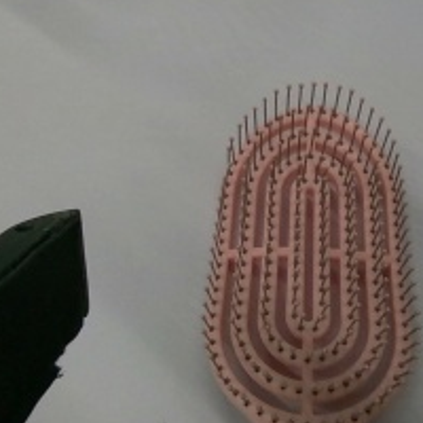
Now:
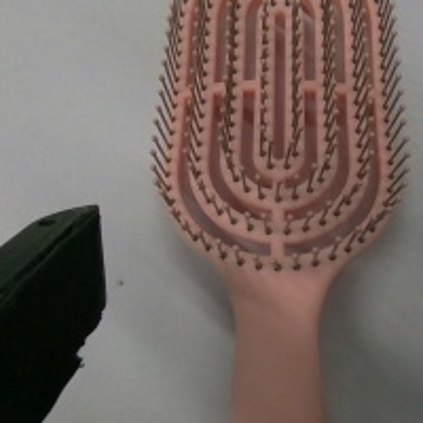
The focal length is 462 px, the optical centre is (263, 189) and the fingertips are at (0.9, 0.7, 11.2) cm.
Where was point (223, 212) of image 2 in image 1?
[260, 370]
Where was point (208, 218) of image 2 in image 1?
[247, 375]
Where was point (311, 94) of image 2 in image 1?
[336, 261]
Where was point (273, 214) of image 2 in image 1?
[304, 375]
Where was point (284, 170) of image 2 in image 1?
[312, 332]
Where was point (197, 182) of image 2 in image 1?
[238, 339]
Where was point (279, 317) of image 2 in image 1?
out of view
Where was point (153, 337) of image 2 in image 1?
out of view
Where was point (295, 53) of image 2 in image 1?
[322, 224]
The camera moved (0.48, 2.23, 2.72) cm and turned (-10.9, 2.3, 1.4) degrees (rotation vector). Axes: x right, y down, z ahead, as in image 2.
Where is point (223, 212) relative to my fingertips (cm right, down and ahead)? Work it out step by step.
Same point in image 1: (260, 370)
Lens distortion: small
Corrected for the turn = (260, 370) rotated by (10.9, -2.3, -1.4) degrees = (245, 275)
Shift in y = 275 - 212 = 63 px
Pixels from centre = 275 - 189 = 86 px
Depth = (focal length × move down - pixels from centre × move ahead) / shift = (462 × 2.23 - 86 × 2.72) / 63 = (1030.26 - 233.92) / 63 = 796.34 / 63 = 12.6 cm
Right of the camera = (x - centre x) × depth / focal length = (223 - 263) × 12.6 / 462 = -1.1 cm
Down from the camera = (y - centre y) × depth / focal length = (212 - 189) × 12.6 / 462 = 0.6 cm
Offset = (right, down, depth) - fingertips = (-1.1, 0.6, 12.6) - (0.9, 0.7, 11.2) = (-2.0, -0.1, 1.4) cm
Would the fingertips close on that exact spot? maybe
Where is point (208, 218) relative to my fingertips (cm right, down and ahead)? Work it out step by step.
Same point in image 1: (247, 375)
Lens distortion: small
Corrected for the turn = (247, 375) rotated by (10.9, -2.3, -1.4) degrees = (233, 280)
Shift in y = 280 - 218 = 62 px
Pixels from centre = 280 - 189 = 91 px
Depth = (focal length × move down - pixels from centre × move ahead) / shift = (462 × 2.23 - 91 × 2.72) / 62 = (1030.26 - 247.52) / 62 = 782.74 / 62 = 12.6 cm
Right of the camera = (x - centre x) × depth / focal length = (208 - 263) × 12.6 / 462 = -1.5 cm
Down from the camera = (y - centre y) × depth / focal length = (218 - 189) × 12.6 / 462 = 0.8 cm
Offset = (right, down, depth) - fingertips = (-1.5, 0.8, 12.6) - (0.9, 0.7, 11.2) = (-2.4, 0.1, 1.4) cm
Would the fingertips close on that exact spot? maybe
